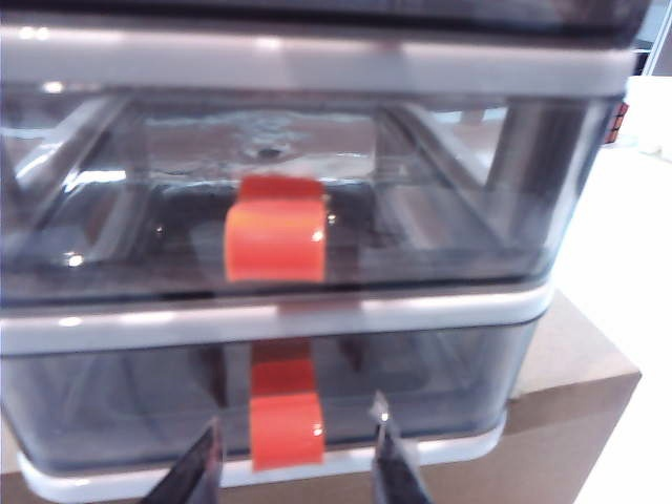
Find the depth of the spot at pixel column 539, row 366.
A) 16.3 cm B) 172.8 cm C) 78.7 cm D) 35.9 cm
A) 16.3 cm
In this picture, how far from the camera is the spot at pixel column 96, row 215?
A) 9.0 cm B) 27.5 cm C) 15.7 cm
A) 9.0 cm
Which is at a greater distance from the camera, the spot at pixel column 362, row 291 or the spot at pixel column 279, row 62?
A) the spot at pixel column 279, row 62 B) the spot at pixel column 362, row 291
B) the spot at pixel column 362, row 291
Tell me the distance between the camera and the spot at pixel column 143, row 321.
A) 20.5 cm B) 9.4 cm C) 13.9 cm
B) 9.4 cm
How much distance separates the camera from the spot at pixel column 51, row 235?
A) 14.4 cm B) 8.9 cm
B) 8.9 cm
In this picture, how far from the camera is the spot at pixel column 323, row 188?
A) 8.9 cm B) 4.3 cm C) 2.1 cm
A) 8.9 cm
If you measured straight from the spot at pixel column 539, row 366 to the spot at pixel column 362, row 291 with a ruler, what would you get?
A) 1.9 cm B) 4.2 cm C) 0.9 cm D) 9.3 cm
D) 9.3 cm
